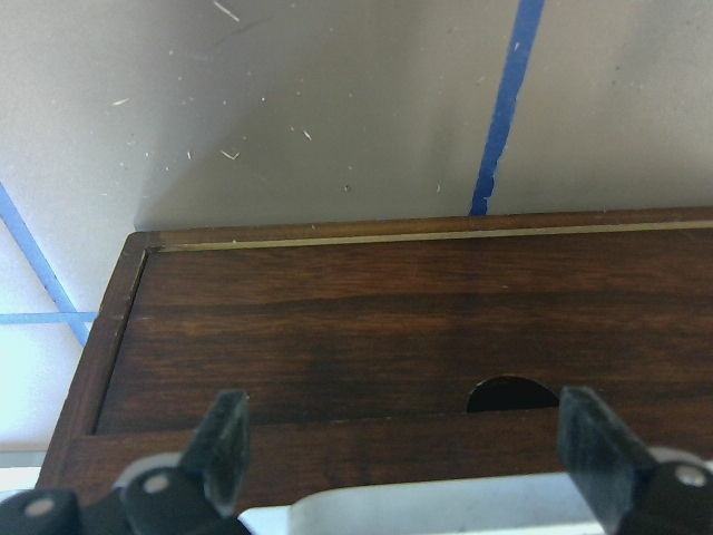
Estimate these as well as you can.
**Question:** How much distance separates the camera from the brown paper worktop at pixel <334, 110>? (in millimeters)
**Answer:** 229 mm.

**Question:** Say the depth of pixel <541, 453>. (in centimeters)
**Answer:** 17.8 cm.

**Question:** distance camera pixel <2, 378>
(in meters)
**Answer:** 0.371 m.

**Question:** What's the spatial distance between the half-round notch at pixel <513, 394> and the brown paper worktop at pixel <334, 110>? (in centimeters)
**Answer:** 14.1 cm.

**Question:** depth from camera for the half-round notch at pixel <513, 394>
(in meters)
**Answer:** 0.206 m.

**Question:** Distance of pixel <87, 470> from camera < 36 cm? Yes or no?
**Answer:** Yes.

